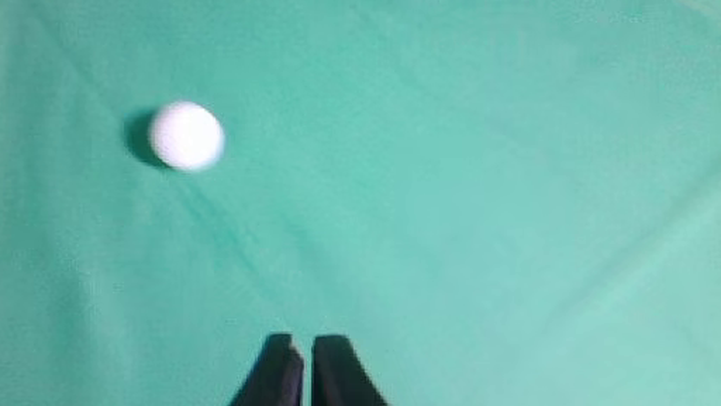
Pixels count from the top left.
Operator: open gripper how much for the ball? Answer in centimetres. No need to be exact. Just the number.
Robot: 5
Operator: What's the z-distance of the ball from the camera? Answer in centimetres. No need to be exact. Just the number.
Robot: 45
